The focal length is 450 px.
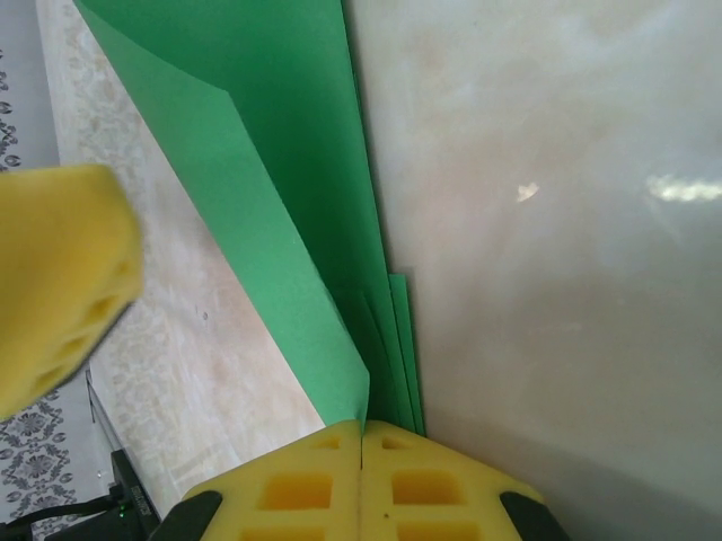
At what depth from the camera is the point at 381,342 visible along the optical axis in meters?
0.09

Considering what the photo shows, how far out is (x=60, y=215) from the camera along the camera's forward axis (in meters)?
0.08

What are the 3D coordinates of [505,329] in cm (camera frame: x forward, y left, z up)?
(7.0, -2.3, -0.9)

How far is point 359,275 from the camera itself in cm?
9.1

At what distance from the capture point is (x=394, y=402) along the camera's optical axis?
0.291ft

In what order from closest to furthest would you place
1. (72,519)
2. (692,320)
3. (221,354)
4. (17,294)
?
(692,320)
(17,294)
(221,354)
(72,519)

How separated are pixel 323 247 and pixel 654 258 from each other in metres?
0.06

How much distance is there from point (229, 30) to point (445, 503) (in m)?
0.10

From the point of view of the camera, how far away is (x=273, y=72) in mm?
95

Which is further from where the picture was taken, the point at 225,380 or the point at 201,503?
the point at 225,380

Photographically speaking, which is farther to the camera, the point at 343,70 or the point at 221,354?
the point at 221,354

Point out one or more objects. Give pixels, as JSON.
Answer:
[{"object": "paper plane", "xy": [272, 182]}]

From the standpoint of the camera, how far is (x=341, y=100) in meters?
0.09

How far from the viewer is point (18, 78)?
0.49 metres

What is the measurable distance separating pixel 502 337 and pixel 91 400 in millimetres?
634

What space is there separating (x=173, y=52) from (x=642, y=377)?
0.11 meters

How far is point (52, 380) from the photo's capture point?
9.2cm

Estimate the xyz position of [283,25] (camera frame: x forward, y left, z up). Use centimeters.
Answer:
(9.1, 1.6, 5.2)
